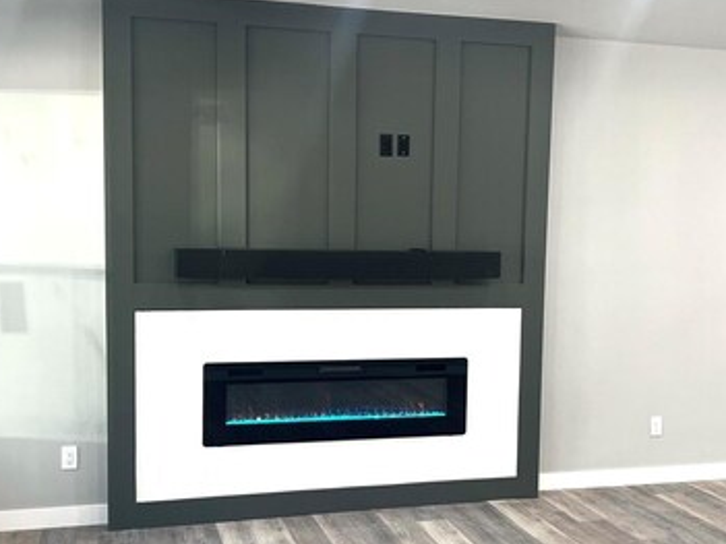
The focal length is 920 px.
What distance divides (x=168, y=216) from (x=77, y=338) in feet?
2.47

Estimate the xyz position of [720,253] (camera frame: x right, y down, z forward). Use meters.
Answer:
(2.17, -0.11, 5.52)

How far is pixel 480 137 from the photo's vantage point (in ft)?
16.4

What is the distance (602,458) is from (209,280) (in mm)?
2562

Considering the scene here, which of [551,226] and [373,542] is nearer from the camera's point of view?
[373,542]

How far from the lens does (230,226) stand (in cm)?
468

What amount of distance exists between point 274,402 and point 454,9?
7.33 feet

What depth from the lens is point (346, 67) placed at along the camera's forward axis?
4.79 meters

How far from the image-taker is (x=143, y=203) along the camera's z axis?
179 inches

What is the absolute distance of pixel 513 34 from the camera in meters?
4.99

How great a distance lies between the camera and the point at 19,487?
15.0 ft

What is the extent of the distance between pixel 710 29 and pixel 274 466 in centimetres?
340

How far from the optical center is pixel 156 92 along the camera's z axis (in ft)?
15.0

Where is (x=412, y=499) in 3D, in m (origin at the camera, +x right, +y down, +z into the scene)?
(0.27, 1.24, 4.98)

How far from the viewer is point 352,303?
15.9 ft

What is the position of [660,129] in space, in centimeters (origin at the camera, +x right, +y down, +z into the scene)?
(174, -83, 538)

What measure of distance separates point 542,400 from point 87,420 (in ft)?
8.23

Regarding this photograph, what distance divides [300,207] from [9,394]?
1.70 m

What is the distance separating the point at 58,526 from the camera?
4.62m
